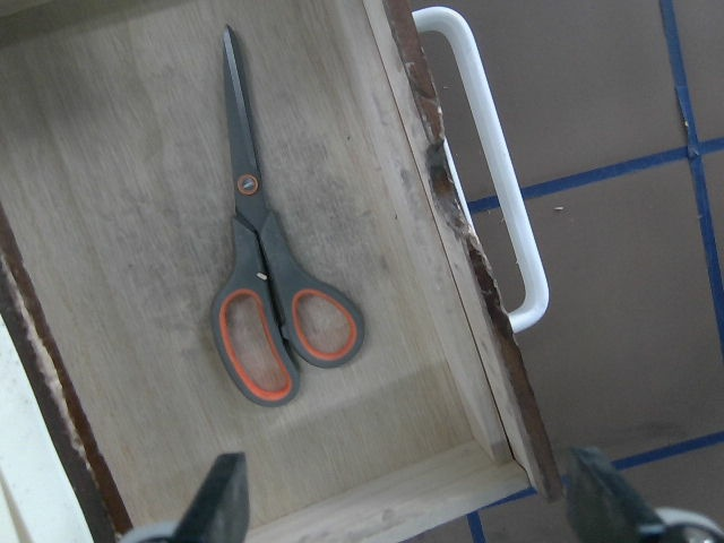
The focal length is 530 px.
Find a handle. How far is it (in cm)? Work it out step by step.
Pixel: (260, 367)
Edges: (211, 325), (272, 307)
Size in the image = √((272 - 211)² + (325 - 307)²) = 64 px
Physical size ≈ 3.3 cm
Distance from the camera = focal length · physical size / size in the image = 530 · 3.3 / 64 = 27.3 cm
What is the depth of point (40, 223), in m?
0.263
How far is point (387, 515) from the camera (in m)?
0.266
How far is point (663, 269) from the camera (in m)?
0.418
